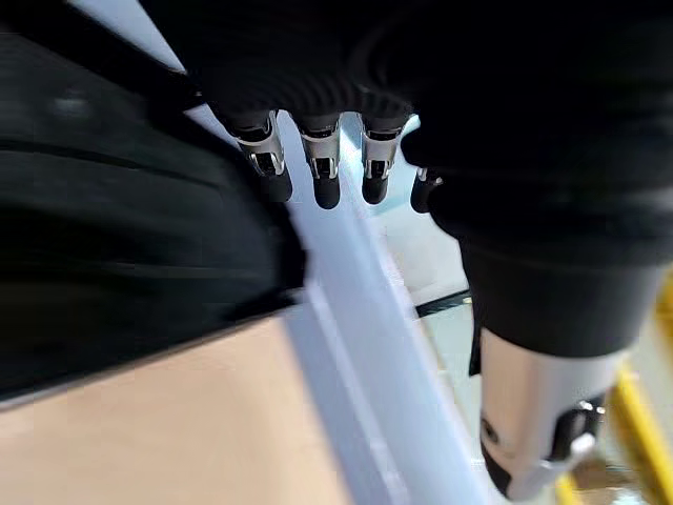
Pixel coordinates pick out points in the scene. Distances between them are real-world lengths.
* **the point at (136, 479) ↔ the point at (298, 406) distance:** 0.101 m
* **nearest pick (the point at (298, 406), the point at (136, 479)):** the point at (136, 479)
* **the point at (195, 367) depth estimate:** 0.140 m
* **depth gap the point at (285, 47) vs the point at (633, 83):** 0.021 m
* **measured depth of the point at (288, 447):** 0.173 m
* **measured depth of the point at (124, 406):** 0.109 m
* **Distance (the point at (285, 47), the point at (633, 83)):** 0.054 m
